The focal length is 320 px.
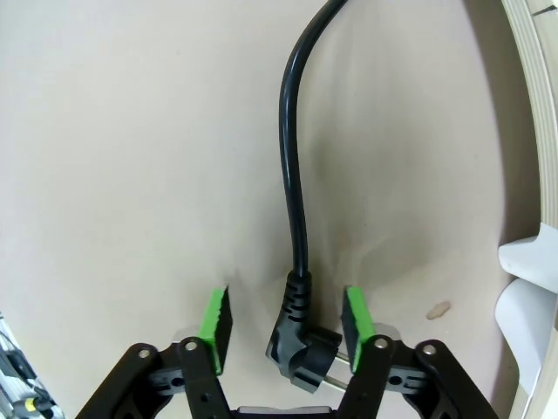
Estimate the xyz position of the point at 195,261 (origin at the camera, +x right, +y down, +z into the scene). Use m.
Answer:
(-0.046, 0.025, 0.167)

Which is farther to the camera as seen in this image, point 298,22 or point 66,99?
point 66,99

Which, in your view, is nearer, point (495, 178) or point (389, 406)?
point (495, 178)

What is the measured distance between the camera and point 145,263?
0.559 ft

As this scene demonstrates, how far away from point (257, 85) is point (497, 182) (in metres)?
0.134

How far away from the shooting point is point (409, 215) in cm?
15.0

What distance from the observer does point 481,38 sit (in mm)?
121

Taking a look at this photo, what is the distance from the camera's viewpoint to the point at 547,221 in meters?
0.102

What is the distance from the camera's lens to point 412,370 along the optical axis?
8.8 cm

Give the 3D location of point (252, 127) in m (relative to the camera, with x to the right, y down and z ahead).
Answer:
(-0.013, -0.043, 0.146)

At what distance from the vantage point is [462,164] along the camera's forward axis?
141mm

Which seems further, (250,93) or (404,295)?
(404,295)

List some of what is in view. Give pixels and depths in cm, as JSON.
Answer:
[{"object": "chunky black plug", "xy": [301, 350], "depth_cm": 14.5}]

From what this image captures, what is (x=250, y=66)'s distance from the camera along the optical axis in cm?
13.7

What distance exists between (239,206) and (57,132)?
0.124 m

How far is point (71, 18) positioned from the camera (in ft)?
0.444

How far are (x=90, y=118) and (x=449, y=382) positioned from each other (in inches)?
8.05

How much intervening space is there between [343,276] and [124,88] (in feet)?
0.507
